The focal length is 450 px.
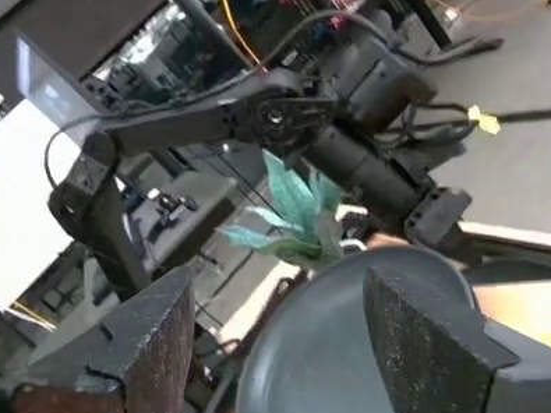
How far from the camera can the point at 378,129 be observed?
17.53 inches

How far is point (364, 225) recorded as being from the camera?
750mm

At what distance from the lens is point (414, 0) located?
322.0 cm

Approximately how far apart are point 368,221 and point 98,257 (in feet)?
1.399

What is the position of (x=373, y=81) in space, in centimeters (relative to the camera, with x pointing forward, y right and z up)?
(42.1, 8.8, 11.4)

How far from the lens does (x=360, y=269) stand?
37.3 centimetres

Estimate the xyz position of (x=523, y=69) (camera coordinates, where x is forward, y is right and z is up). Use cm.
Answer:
(255.6, 134.1, 74.7)

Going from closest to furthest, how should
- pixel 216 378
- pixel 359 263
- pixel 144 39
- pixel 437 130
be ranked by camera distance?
pixel 359 263 < pixel 437 130 < pixel 216 378 < pixel 144 39

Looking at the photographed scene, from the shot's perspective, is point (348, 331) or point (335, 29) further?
point (335, 29)

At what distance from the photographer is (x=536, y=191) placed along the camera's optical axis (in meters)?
1.853

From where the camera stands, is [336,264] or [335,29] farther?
[335,29]

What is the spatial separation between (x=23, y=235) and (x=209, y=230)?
2.495 metres

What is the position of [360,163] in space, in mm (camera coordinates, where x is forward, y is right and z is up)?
(445, 81, 41)

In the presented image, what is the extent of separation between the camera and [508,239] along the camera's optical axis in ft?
1.788

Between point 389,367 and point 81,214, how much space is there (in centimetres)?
45.5

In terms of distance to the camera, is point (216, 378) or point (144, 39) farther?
point (144, 39)

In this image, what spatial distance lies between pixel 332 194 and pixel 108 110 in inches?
22.50

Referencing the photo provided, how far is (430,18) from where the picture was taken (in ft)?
10.731

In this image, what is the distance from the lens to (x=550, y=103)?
2.188 m

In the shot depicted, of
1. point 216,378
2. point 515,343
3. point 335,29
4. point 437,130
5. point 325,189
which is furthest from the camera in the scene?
point 335,29

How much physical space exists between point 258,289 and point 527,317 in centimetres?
59.2

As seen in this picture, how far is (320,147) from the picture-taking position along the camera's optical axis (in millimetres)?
445

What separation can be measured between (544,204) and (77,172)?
179.0cm
